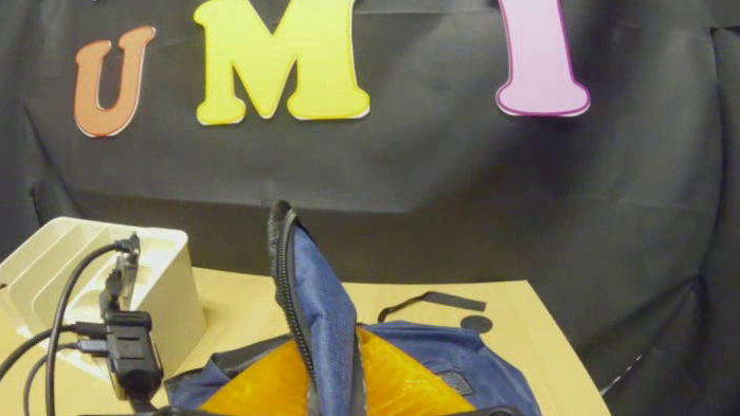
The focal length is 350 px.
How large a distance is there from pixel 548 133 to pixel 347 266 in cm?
45.3

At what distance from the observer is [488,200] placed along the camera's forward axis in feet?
1.881

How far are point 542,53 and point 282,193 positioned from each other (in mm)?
524

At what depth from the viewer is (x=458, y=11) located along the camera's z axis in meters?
0.483

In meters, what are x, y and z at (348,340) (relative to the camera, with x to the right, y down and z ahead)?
(-0.007, 0.056, 0.122)

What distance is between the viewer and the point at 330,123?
0.576m

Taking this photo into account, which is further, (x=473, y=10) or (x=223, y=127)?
(x=223, y=127)

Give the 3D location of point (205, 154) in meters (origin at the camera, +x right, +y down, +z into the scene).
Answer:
(-0.320, -0.123, 0.623)

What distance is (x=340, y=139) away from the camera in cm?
57.8

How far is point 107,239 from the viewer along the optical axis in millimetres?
448

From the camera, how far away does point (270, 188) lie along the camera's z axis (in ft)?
2.025

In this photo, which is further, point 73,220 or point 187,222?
point 187,222

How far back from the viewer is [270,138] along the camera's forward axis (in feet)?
1.966

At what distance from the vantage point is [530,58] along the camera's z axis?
459mm

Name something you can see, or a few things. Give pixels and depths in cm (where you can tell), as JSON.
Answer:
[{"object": "schoolbag", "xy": [480, 371]}, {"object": "black strap", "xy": [458, 301], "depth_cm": 60.7}, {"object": "white bookshelf", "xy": [104, 270]}]

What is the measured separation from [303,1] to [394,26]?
181 millimetres

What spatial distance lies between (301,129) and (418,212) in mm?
260
